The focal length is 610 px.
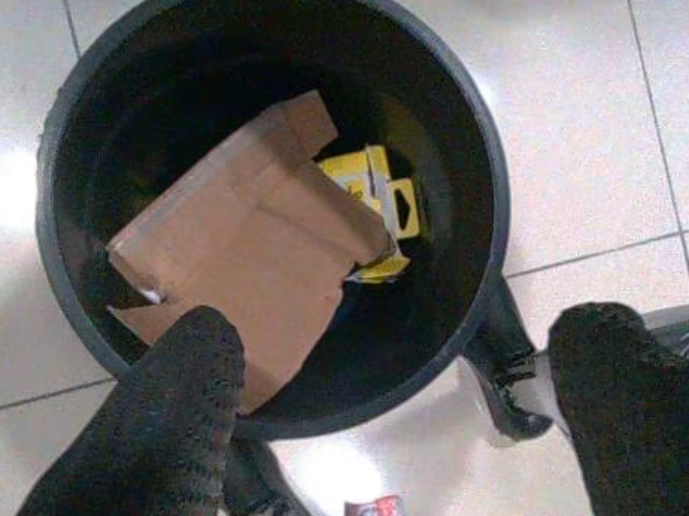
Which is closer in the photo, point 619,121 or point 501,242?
point 501,242

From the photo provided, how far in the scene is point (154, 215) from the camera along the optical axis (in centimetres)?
38.4

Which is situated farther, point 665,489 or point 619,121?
point 619,121

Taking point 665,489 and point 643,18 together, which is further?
point 643,18

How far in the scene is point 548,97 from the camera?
62.9cm

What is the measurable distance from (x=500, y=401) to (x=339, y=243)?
26.0cm

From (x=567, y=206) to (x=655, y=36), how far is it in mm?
215

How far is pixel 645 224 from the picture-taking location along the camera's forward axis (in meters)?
0.638

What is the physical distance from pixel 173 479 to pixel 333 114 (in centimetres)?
39.6

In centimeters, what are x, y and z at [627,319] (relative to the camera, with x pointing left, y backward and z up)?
(-4.3, -9.0, -0.9)

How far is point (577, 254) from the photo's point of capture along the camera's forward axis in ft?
2.035

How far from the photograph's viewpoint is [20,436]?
521mm

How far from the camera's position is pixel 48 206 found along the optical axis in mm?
310

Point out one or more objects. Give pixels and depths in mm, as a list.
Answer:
- small box (375, 206): 455 mm

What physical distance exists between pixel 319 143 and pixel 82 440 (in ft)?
1.293

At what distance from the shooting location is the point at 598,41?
645mm

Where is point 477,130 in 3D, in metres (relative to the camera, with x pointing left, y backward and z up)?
(-0.075, -0.342, 0.071)

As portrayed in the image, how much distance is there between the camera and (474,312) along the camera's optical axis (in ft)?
1.128
